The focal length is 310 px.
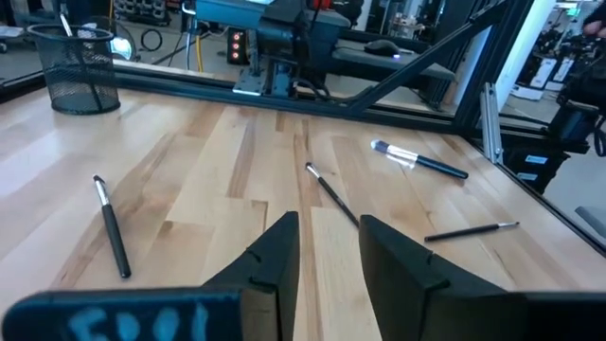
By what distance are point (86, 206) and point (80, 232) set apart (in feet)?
0.110

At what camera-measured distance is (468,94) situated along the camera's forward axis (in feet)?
1.824

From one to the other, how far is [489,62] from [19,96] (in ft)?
2.365

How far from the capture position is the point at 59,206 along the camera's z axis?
0.836 feet

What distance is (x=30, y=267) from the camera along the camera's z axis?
0.202m

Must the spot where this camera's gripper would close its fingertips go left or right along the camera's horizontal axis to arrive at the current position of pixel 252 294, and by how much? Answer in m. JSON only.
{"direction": "left", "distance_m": 0.018}

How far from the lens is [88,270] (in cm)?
20.7

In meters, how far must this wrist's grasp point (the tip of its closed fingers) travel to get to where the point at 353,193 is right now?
0.243

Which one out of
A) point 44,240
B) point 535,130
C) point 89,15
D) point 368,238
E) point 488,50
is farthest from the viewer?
point 89,15

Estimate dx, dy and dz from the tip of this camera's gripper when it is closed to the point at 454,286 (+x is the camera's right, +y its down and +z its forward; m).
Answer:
(0.019, 0.003, -0.050)

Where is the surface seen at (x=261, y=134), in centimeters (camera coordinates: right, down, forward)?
(-6.3, -5.5, 44.4)

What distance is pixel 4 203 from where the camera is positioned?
0.248 meters

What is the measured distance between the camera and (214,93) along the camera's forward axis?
1.741 ft

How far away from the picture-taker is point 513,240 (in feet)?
1.050

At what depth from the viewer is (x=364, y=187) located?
1.196 ft

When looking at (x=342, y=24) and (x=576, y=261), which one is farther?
(x=342, y=24)

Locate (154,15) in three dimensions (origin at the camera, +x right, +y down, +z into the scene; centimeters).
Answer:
(-205.2, -214.3, 412.7)

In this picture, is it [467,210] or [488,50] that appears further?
[488,50]

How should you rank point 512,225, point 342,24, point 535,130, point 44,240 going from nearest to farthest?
point 44,240 → point 512,225 → point 535,130 → point 342,24

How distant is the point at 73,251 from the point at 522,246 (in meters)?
0.402

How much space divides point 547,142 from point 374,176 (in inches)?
17.38

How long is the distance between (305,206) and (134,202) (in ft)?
0.519

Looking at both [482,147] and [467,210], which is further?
[482,147]

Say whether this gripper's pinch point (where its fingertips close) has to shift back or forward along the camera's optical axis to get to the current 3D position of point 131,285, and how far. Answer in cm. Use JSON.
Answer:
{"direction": "forward", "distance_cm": 9.3}

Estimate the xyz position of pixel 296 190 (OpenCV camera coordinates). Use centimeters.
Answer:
(-1.0, 1.9, 33.5)

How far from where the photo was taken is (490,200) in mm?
388

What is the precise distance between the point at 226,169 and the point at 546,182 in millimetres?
656
